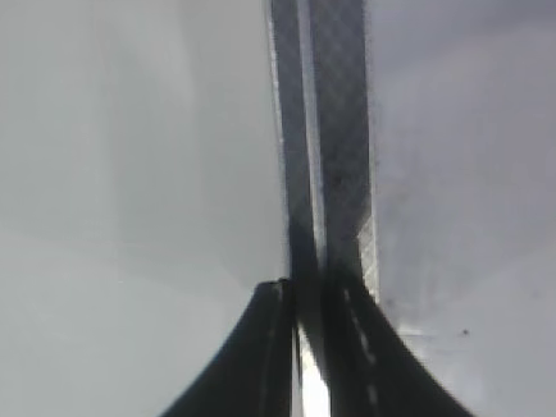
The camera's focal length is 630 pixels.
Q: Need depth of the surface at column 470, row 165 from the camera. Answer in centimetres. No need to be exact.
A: around 12 cm
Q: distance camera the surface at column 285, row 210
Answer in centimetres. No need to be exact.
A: around 12 cm
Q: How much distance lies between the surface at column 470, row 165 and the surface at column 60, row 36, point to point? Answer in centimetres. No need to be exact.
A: around 8 cm
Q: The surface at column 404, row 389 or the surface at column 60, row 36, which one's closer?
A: the surface at column 404, row 389
